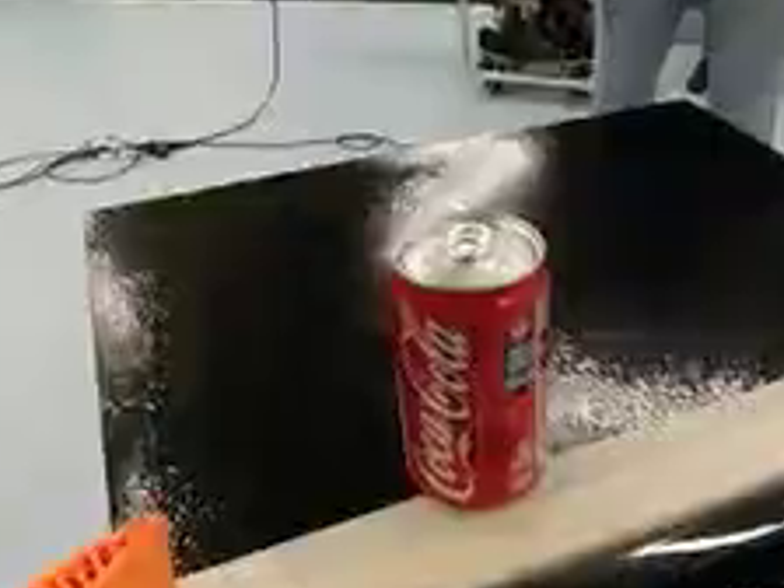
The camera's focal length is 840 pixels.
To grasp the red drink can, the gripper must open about 5.2 centimeters.
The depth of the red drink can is 27.6 centimeters.
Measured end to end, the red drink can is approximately 10.9 centimeters.
